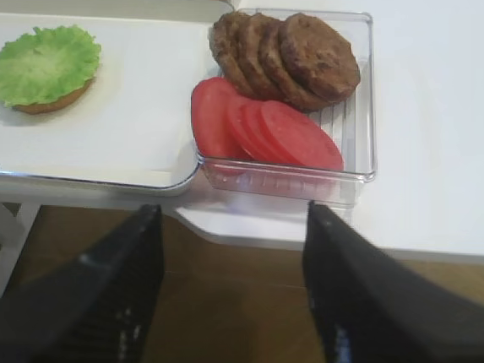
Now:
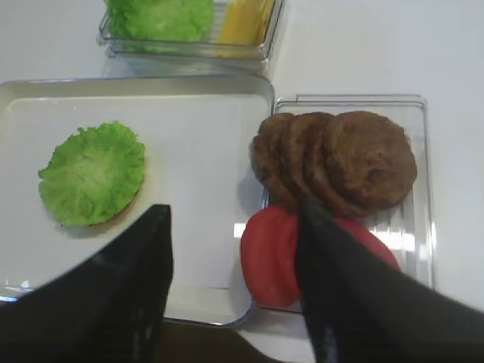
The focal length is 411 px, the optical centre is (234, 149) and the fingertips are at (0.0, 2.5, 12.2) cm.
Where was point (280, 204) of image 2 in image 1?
[234, 86]
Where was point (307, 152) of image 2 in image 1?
[264, 39]
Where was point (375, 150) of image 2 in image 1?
[325, 50]
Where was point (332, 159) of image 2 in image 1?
[286, 41]
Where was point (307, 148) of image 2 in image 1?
[264, 37]
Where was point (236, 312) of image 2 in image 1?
[180, 177]
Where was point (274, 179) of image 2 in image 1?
[230, 57]
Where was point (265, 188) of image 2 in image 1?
[220, 68]
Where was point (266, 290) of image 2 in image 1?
[213, 146]
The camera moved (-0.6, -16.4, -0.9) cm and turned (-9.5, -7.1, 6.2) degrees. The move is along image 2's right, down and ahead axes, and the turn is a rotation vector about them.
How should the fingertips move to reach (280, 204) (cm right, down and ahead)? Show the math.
In image 1: (234, 86)
Lens distortion: small
Without the rotation = (234, 86) rotated by (9.5, 7.1, -6.2) degrees = (275, 11)
Shift in y = 11 - 204 = -193 px
Pixels from centre = 11 - 149 = -138 px
Depth = (focal length · move down - pixels from centre · move ahead) / shift = (411 · (-16.4) - (-138) · (-0.9)) / (-193) = (-6740.4 - 124.2) / (-193) = -6864.6 / (-193) = 35.6 cm
Right of the camera = (x - centre x) · depth / focal length = (280 - 234) · 35.6 / 411 = 4.0 cm
Down from the camera = (y - centre y) · depth / focal length = (204 - 149) · 35.6 / 411 = 4.8 cm
From the fingertips = (right, down, depth) - fingertips = (4.0, 4.8, 35.6) - (0.0, 2.5, 12.2) = (4.0, 2.3, 23.4) cm
If I closed now, would that point be between the fingertips? no
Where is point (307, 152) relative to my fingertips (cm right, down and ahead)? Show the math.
In image 1: (264, 39)
Lens distortion: small
Without the rotation = (264, 39) rotated by (9.5, 7.1, -6.2) degrees = (302, -46)
Shift in y = -46 - 152 = -198 px
Pixels from centre = -46 - 149 = -195 px
Depth = (focal length · move down - pixels from centre · move ahead) / shift = (411 · (-16.4) - (-195) · (-0.9)) / (-198) = (-6740.4 - 175.5) / (-198) = -6915.9 / (-198) = 34.9 cm
Right of the camera = (x - centre x) · depth / focal length = (307 - 234) · 34.9 / 411 = 6.2 cm
Down from the camera = (y - centre y) · depth / focal length = (152 - 149) · 34.9 / 411 = 0.3 cm
From the fingertips = (right, down, depth) - fingertips = (6.2, 0.3, 34.9) - (0.0, 2.5, 12.2) = (6.2, -2.2, 22.7) cm
If I closed now, would that point be between the fingertips? no
